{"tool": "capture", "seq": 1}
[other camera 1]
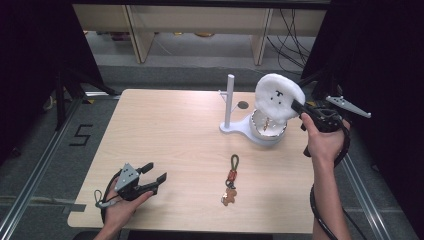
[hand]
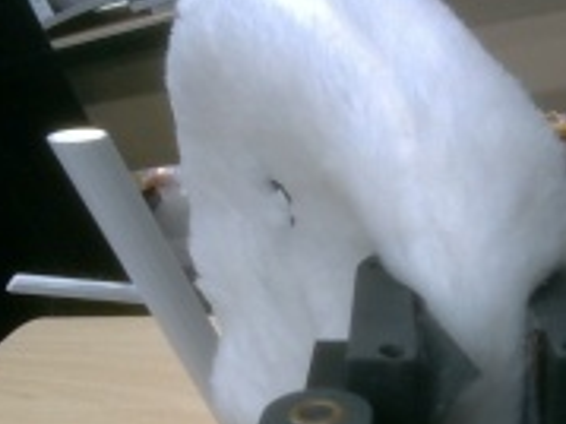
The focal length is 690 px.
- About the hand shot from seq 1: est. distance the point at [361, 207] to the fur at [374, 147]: 9 millimetres
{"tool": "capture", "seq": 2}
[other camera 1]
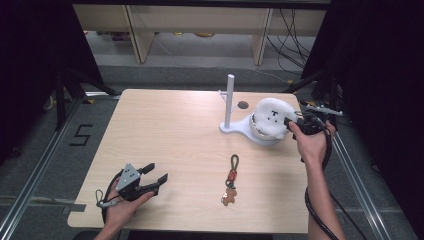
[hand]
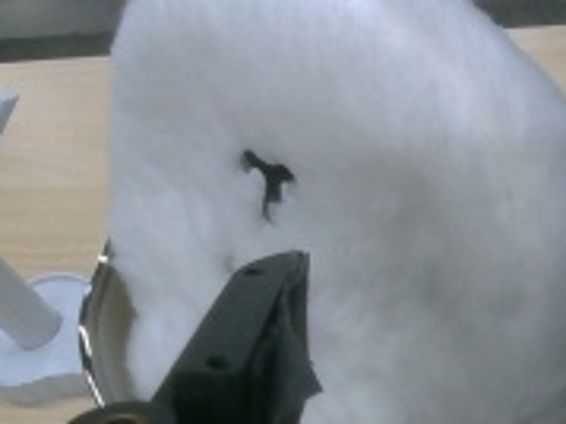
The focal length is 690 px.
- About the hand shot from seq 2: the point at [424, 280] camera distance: 94 millimetres
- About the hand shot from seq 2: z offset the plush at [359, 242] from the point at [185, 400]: 32 millimetres
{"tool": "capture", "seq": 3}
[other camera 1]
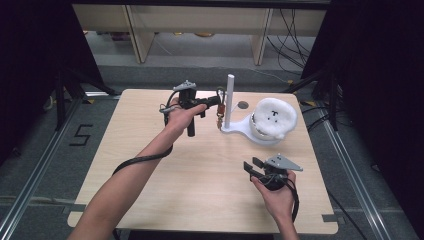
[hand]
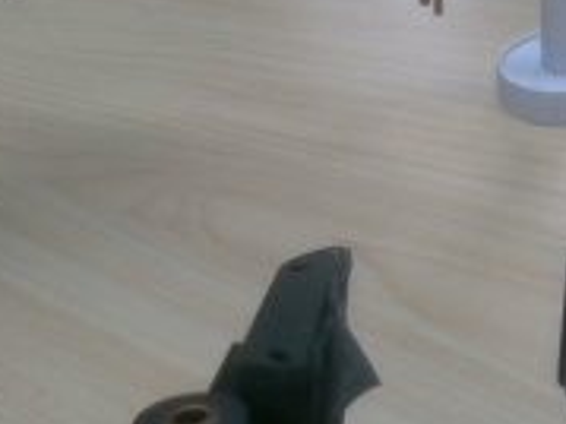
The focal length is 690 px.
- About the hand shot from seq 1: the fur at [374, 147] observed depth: 92 millimetres
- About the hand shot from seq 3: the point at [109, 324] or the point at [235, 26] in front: The point at [109, 324]
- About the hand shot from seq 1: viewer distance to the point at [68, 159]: 271 millimetres
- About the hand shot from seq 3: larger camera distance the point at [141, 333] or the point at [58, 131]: The point at [58, 131]
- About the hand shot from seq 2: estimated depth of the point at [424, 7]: 97 millimetres
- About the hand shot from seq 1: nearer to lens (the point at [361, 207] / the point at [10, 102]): The point at [361, 207]
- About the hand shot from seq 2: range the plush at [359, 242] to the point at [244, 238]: 52 millimetres
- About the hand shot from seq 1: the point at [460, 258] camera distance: 86 millimetres
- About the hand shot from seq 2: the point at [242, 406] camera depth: 71 millimetres
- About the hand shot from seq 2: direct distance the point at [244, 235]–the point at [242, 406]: 82 millimetres
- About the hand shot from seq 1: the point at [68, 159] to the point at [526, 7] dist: 1433 millimetres
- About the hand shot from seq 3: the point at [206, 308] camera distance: 247 millimetres
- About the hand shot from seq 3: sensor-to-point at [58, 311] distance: 267 millimetres
